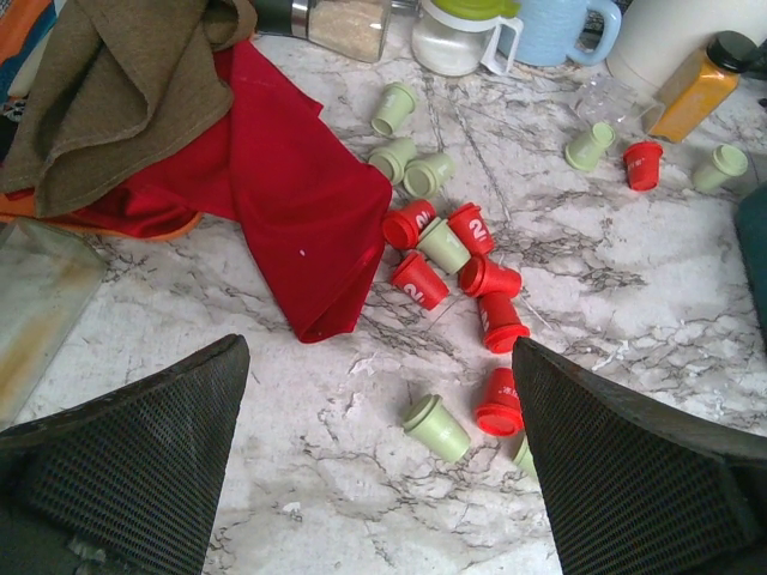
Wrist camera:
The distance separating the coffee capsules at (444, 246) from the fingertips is 24.5cm.
